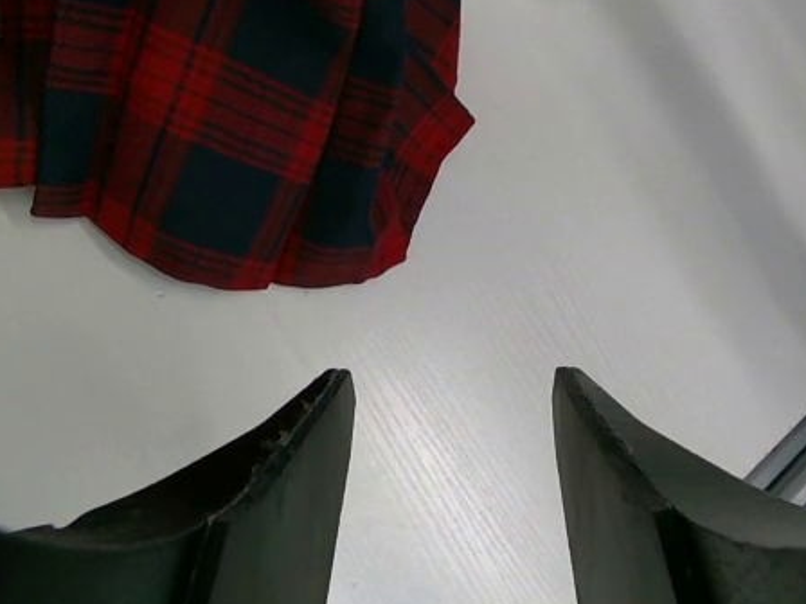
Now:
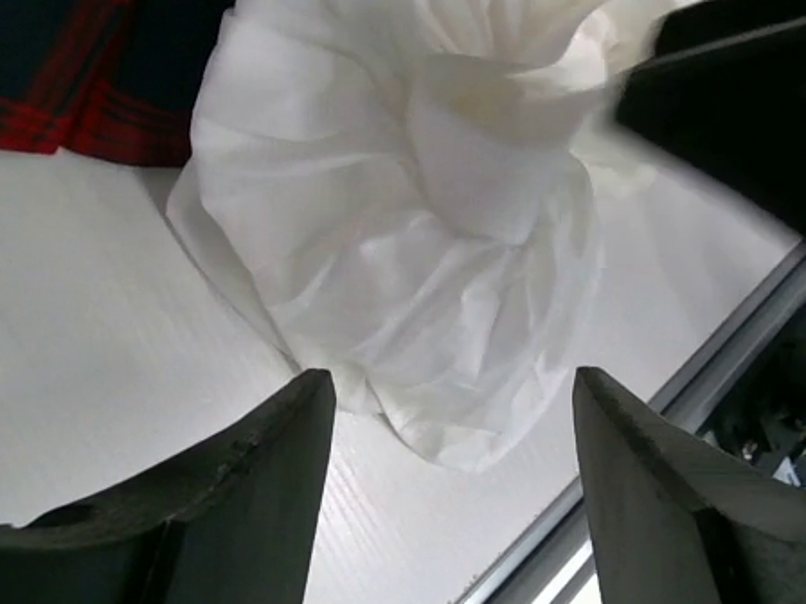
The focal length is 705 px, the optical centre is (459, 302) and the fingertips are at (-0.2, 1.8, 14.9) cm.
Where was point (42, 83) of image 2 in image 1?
[257, 244]
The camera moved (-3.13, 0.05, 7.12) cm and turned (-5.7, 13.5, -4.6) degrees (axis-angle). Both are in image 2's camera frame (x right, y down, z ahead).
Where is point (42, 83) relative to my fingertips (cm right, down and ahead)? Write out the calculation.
Match in image 1: (257, 244)
Lens distortion: small
With the camera's turn undone = (257, 244) rotated by (5.7, -13.5, 4.6) degrees = (65, 137)
Parallax in y = 137 - 83 = 54 px
Pixels from centre = 137 - 302 = -165 px
Depth = (focal length · move down - pixels from centre · move ahead) / parallax = (705 · 0.05 - (-165) · 7.12) / 54 = (35.25 - (-1174.8)) / 54 = 1210.05 / 54 = 22.4 cm
Right of the camera ≈ -13.4 cm
Down from the camera ≈ -7.0 cm
Offset = (right, down, depth) - fingertips = (-13.4, -7.0, 22.4) - (-0.2, 1.8, 14.9) = (-13.2, -8.8, 7.5) cm
If I closed now, would that point be between the fingertips? no
